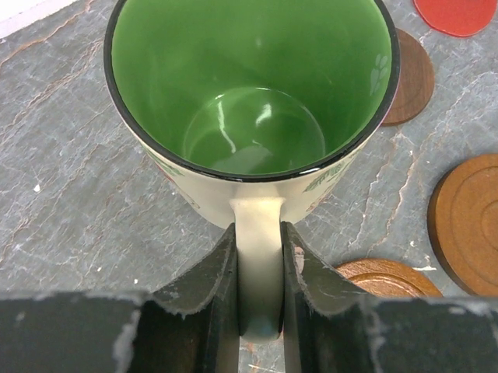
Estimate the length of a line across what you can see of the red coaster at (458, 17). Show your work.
Physical size ≈ 6.1 cm
Edge pixels: (423, 18), (491, 18)
Size in pixels = 491 - 423 = 68 px
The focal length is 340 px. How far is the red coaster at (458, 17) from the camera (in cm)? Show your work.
Depth = focal length × physical size / size in pixels = 340 × 6.1 / 68 = 30.5 cm
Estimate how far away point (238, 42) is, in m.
0.169
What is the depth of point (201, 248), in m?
0.230
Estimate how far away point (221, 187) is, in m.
0.109
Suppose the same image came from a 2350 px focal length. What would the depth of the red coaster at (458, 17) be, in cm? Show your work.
Depth = focal length × physical size / size in pixels = 2350 × 6.1 / 68 = 210.8 cm
